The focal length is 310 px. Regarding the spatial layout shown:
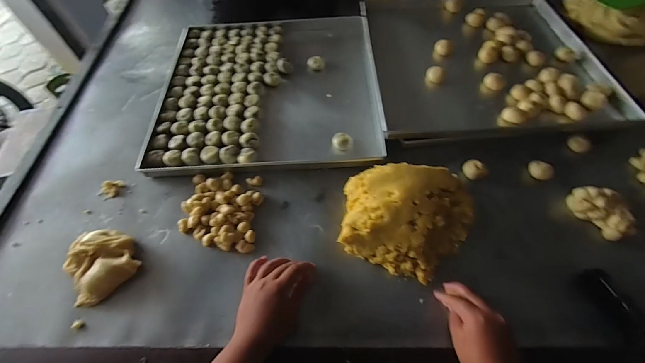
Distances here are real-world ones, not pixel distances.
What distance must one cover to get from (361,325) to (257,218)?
263 millimetres

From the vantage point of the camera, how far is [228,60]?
80.7cm

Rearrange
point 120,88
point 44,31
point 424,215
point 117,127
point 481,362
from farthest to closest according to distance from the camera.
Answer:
point 44,31
point 120,88
point 117,127
point 424,215
point 481,362

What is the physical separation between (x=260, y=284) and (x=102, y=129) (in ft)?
1.837

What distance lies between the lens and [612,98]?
0.651 m

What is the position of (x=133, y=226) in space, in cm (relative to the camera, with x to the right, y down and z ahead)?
(-36.2, 8.6, 58.7)

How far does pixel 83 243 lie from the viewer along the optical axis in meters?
0.538

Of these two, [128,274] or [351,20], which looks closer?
[128,274]

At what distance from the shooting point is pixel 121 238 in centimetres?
54.8

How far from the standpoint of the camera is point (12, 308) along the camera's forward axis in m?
0.516

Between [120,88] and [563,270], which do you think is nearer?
[563,270]

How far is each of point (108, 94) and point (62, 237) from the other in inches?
15.20

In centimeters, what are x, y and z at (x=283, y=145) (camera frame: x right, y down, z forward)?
(-8.4, -7.8, 66.4)

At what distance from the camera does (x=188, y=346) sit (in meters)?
0.470

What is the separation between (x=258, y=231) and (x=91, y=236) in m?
0.292

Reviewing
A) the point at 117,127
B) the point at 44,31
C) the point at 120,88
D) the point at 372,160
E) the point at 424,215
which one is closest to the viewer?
the point at 424,215

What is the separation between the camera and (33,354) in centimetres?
47.6

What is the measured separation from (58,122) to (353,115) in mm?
703

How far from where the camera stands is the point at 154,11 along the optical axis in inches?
38.44

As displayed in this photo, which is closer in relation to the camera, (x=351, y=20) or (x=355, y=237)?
(x=355, y=237)

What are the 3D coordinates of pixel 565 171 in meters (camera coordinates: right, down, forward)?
(0.503, -0.021, 0.634)

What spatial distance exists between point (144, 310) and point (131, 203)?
222 millimetres

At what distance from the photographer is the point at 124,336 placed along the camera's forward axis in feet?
1.577
